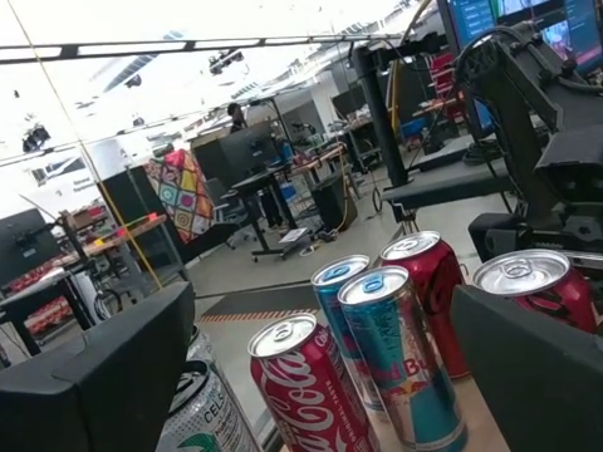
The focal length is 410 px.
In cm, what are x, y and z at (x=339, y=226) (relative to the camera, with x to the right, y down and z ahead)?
(40.9, 0.7, 443.3)

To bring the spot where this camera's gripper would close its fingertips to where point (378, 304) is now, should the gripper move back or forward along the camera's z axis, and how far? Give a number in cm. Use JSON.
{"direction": "forward", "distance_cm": 15.5}

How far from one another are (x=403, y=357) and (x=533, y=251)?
0.345 feet

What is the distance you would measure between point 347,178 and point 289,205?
834mm

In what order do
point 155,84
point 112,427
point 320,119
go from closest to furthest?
point 112,427
point 155,84
point 320,119

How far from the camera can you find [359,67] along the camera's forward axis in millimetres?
1095

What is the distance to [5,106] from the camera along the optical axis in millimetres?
3987

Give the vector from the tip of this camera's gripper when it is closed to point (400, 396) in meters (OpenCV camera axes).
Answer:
(0.061, 0.096, 0.168)

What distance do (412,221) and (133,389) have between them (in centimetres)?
125.0

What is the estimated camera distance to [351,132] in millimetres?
5219

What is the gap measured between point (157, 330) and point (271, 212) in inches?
186.71

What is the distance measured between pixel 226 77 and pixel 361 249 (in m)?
3.009

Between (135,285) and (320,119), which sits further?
(320,119)

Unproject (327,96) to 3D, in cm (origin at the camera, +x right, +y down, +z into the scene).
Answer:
(34.5, -177.3, 557.9)

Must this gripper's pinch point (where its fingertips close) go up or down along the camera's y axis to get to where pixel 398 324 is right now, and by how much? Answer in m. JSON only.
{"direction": "down", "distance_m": 0.044}

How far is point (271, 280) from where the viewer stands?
381.7 cm

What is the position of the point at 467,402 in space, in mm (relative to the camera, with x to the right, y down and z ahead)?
(133, 141, 327)

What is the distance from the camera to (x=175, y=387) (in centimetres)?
9.2

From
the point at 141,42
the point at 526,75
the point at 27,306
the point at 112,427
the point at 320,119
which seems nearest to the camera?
the point at 112,427

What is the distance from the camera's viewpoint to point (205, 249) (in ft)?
18.168

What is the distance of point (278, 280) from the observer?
12.320ft

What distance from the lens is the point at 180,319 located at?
0.093 metres

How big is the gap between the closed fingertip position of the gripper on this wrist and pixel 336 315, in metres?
0.212

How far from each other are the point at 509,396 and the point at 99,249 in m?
3.971

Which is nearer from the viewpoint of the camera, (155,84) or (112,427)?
(112,427)

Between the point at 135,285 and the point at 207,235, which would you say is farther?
the point at 207,235

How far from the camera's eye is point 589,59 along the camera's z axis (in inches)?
44.52
